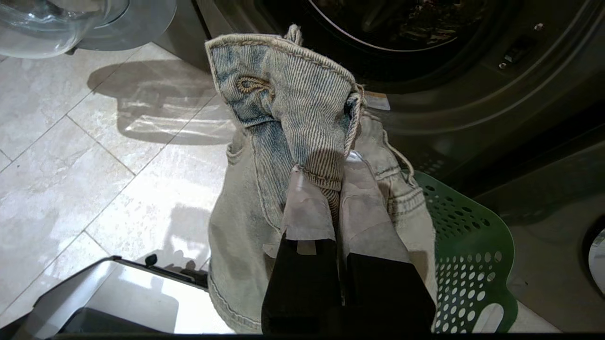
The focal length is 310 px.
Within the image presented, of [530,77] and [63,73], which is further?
[63,73]

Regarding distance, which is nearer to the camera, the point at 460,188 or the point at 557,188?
the point at 557,188

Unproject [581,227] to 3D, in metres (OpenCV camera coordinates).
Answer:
(0.399, 0.084, 0.436)

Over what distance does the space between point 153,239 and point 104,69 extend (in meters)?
0.612

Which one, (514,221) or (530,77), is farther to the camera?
(514,221)

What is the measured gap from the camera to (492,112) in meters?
0.412

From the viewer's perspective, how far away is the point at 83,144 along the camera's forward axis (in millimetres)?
938

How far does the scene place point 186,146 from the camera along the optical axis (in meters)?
0.932

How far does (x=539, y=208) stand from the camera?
478 millimetres

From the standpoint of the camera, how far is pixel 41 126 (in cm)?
95.8

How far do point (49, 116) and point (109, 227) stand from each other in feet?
1.448

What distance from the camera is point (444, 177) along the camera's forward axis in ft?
1.994

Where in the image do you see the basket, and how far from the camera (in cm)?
(473, 264), 63.0 cm

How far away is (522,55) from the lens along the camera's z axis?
1.133 feet

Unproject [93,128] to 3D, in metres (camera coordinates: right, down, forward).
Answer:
(-0.667, -0.132, 0.955)

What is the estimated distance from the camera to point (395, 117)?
0.559 m

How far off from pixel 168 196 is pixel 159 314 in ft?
1.310

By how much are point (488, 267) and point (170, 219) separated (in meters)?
0.788
